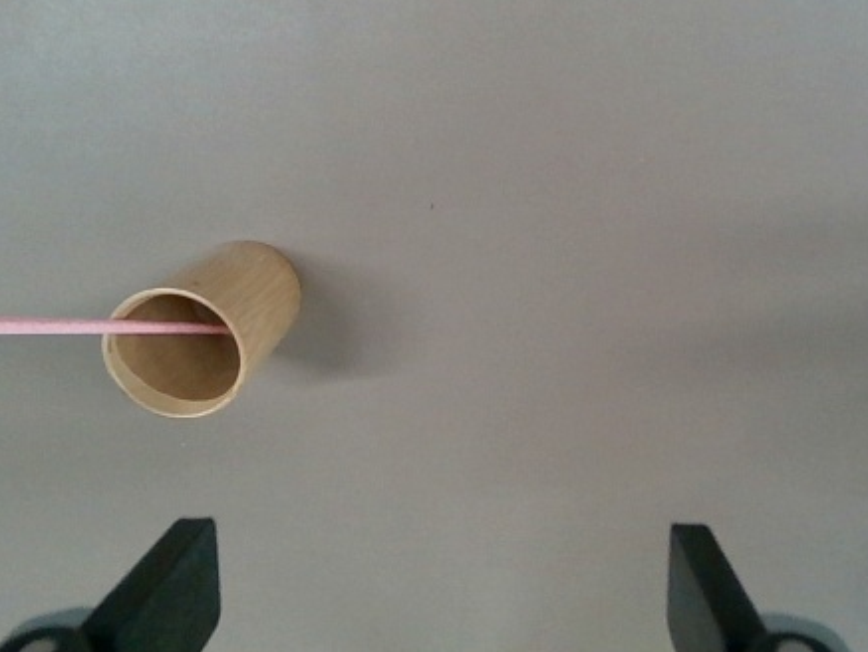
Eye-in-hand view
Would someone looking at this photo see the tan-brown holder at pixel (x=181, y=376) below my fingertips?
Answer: No.
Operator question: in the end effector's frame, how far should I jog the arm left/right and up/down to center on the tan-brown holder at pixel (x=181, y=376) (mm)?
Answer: 186 mm left and 48 mm down.
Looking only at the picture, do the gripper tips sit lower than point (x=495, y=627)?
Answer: No.
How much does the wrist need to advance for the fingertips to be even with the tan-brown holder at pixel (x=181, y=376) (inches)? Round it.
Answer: Around 12 in.
